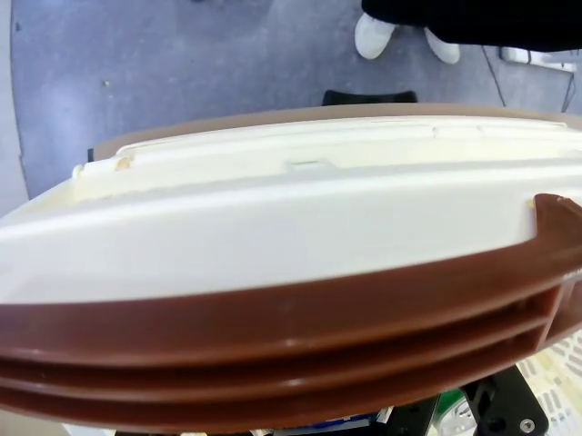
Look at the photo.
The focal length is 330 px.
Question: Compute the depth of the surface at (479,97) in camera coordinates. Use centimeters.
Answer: 121.5 centimeters

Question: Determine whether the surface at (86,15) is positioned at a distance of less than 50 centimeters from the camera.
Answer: no

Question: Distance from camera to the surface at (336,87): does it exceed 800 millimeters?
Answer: yes

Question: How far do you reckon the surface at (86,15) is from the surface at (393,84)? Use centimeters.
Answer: 118.5 centimeters

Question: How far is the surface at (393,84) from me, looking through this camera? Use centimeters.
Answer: 114.3 centimeters

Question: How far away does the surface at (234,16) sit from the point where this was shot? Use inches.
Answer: 36.4 inches

